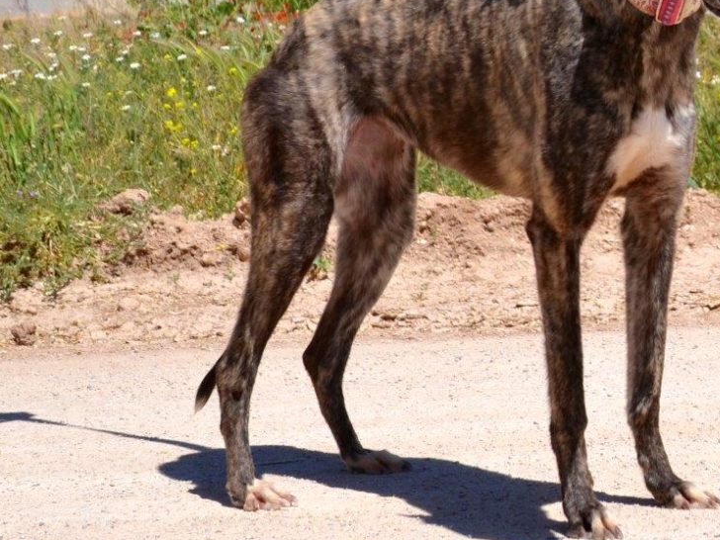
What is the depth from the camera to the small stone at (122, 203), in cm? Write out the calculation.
Edge pixels: (105, 211), (147, 191)
True size across the view ~ 26.6 cm
Apparent size = sqrt((147 - 105)**2 + (211 - 191)**2) = 47 px
Focal length ~ 1330 px
Distance = focal length * true size / apparent size = 1330 * 26.6 / 47 = 752.7 cm
